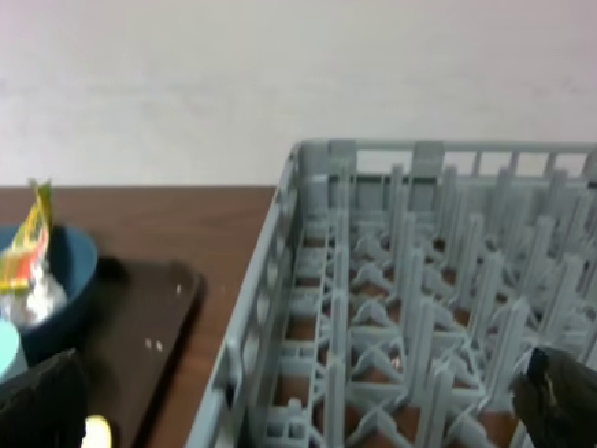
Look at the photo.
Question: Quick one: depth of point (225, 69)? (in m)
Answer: 0.557 meters

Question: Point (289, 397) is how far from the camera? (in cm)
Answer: 31.6 centimeters

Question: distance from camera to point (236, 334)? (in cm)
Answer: 23.4 centimeters

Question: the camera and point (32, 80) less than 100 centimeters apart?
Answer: yes

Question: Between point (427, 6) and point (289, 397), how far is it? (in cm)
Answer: 45.8 centimeters

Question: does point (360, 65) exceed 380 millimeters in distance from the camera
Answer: yes

